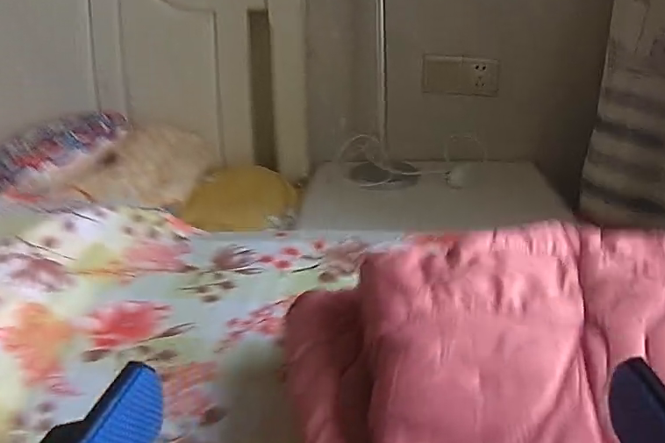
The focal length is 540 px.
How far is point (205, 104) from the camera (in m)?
1.235
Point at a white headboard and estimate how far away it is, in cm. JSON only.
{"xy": [44, 11], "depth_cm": 111.7}
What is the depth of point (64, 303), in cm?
43.3
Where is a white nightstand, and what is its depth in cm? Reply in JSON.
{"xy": [502, 194], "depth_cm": 114.4}
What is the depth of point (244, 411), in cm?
35.6
